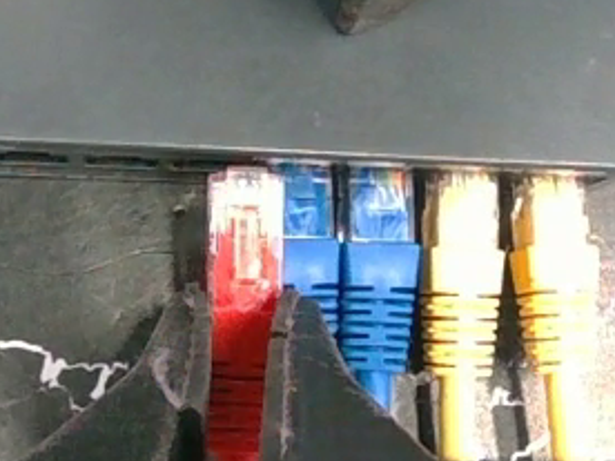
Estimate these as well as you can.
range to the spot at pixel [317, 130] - 154 millimeters
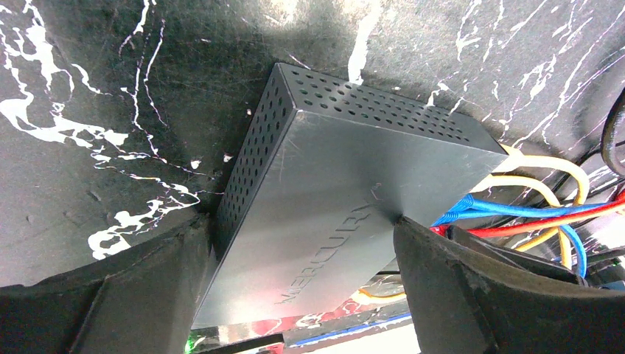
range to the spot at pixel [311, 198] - 116 millimeters
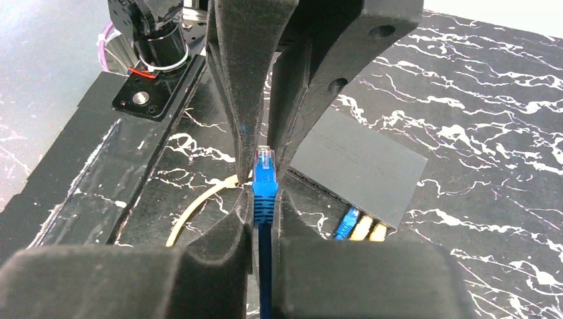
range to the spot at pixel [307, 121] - 137 millimeters
